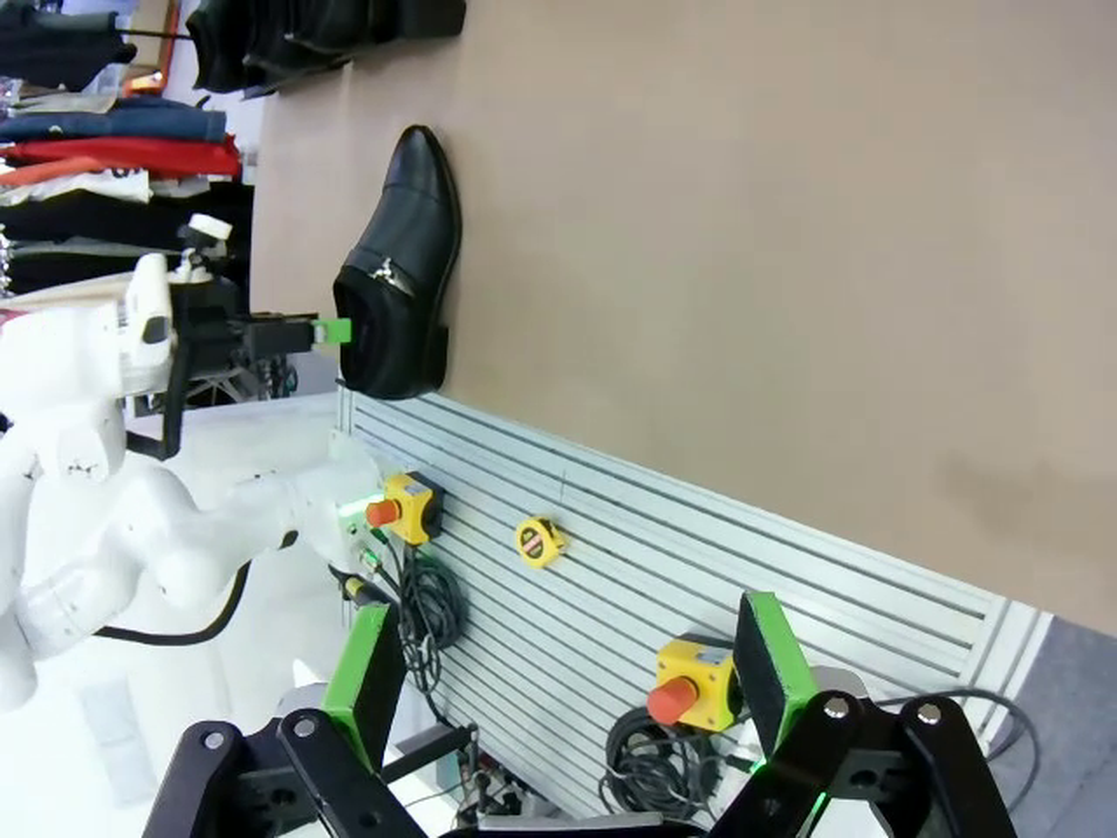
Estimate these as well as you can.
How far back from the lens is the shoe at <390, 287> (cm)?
Roughly 55.6cm
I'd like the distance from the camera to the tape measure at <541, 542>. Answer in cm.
Roughly 74.4cm
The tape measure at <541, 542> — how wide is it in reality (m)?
Roughly 0.059m
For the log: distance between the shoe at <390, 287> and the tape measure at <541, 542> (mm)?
Roughly 351mm
